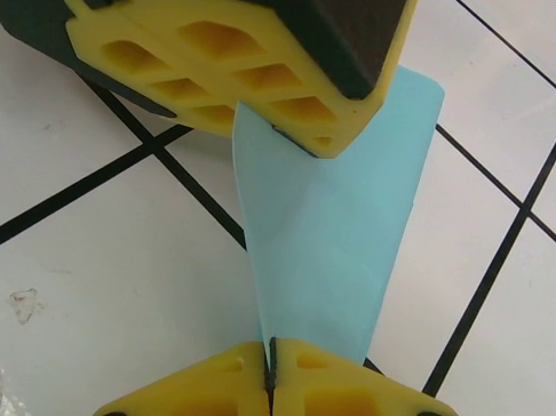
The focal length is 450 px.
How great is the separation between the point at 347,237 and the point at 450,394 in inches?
2.00

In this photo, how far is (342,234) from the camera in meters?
0.132

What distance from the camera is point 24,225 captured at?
0.331ft

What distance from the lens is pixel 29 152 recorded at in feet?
0.360

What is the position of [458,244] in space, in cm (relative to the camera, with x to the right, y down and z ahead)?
(6.0, 1.2, 15.4)

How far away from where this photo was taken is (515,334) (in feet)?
0.474

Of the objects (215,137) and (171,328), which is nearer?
(171,328)

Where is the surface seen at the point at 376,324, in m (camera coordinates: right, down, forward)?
(0.027, 0.032, 0.126)

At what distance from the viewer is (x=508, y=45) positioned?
0.240m

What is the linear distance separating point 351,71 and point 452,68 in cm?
16.7

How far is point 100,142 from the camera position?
0.119 meters

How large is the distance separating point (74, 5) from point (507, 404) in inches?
5.65

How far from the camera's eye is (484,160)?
182 mm

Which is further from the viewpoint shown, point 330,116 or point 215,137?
point 215,137

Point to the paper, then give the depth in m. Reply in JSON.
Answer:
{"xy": [336, 240], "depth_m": 0.130}

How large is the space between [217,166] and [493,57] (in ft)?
0.560

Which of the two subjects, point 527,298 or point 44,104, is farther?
point 527,298

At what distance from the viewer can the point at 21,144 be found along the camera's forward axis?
0.360 ft
